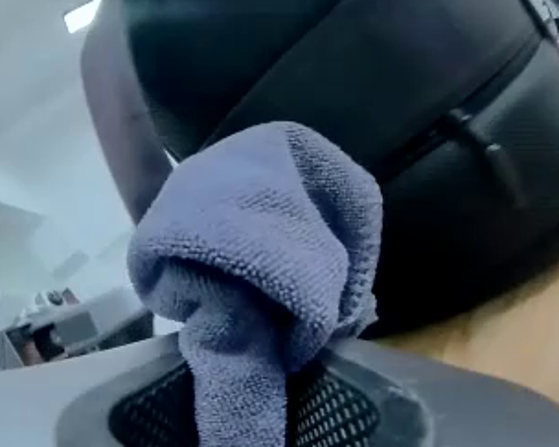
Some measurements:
1. Estimate the camera's range to pixel (11, 74). In feet, please. Reply in plain English.
Close to 6 ft.
2. How far would I have to move to get from pixel (11, 113) to pixel (306, 304) in a straight line, in feet? Reply in plain English.
Around 12 ft.
3. If you measured from the camera, would pixel (48, 61) or pixel (306, 304) be closer? Reply in plain English.
Pixel (306, 304) sits closer.
4. Based on this photo, what's the distance between pixel (65, 243) and pixel (11, 74), in feet? Reply in plain English.
Around 6 ft.
5. From where this photo was taken, how far away is pixel (65, 243), in feet? Reply in plain English.
The camera is 8 ft from pixel (65, 243).
6. Determine the distance from pixel (59, 181) to pixel (48, 61). In feet, please. Reply in plain English.
About 4 ft apart.
7. In this photo, does pixel (59, 181) lie less than 4 ft from the point the shot was taken from? True or false?
false
